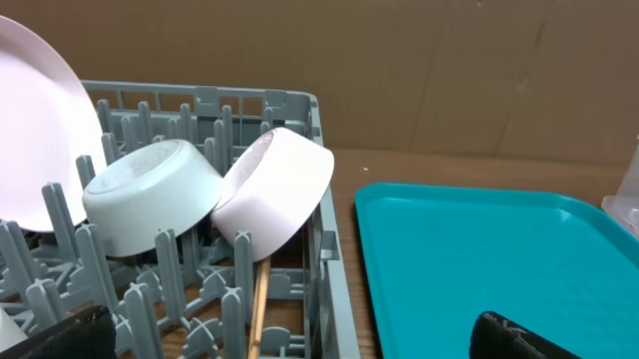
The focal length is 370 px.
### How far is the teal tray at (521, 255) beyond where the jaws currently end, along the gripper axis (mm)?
roughly 251 millimetres

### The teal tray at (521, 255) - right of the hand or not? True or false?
true

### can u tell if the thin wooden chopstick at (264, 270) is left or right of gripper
left

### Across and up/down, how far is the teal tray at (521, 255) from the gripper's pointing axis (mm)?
238 millimetres right, 156 millimetres down

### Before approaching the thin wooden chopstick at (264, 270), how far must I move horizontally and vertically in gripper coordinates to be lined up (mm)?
22 millimetres left, 102 millimetres down

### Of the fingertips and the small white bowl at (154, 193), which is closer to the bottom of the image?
the fingertips

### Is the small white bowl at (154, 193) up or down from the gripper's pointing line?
down

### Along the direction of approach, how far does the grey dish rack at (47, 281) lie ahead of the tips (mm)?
roughly 85 millimetres

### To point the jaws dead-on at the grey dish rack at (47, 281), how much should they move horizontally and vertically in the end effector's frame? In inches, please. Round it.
5 inches left, 2 inches down

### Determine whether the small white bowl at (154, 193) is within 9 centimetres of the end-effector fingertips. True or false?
false

